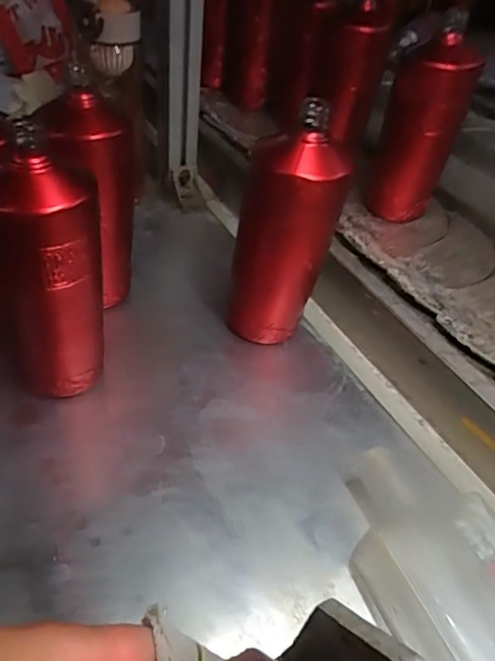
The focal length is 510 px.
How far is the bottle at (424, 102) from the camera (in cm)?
60.7
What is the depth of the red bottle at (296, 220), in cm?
46.1
